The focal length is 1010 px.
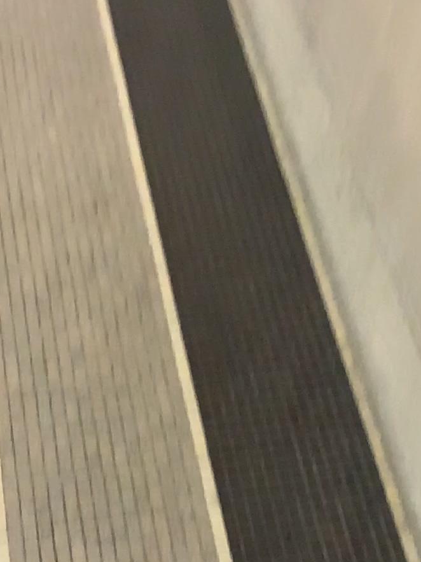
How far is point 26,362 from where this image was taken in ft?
5.23

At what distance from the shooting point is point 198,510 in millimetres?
1462

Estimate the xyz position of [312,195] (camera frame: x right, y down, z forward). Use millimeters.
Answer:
(183, -151, 1829)

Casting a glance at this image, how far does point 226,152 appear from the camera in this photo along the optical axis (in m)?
1.97

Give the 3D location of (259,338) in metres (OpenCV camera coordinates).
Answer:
(0.08, 0.10, 1.69)

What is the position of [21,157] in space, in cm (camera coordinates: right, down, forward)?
(-34, -22, 188)

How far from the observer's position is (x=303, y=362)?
1.67 meters

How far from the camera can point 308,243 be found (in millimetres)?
1845

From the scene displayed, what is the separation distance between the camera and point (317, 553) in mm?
1443

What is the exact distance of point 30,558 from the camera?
138cm

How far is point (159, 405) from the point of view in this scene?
157 cm

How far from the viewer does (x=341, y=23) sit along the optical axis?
161cm
